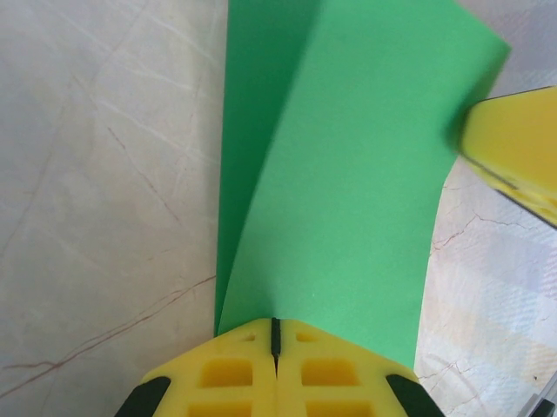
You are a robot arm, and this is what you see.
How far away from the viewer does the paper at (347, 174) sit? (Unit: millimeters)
98
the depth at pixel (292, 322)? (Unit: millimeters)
86
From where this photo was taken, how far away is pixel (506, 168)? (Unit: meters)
0.090
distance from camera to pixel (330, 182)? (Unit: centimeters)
9.4
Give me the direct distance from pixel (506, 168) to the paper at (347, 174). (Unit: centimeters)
4.1
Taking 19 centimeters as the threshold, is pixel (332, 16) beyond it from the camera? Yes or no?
no
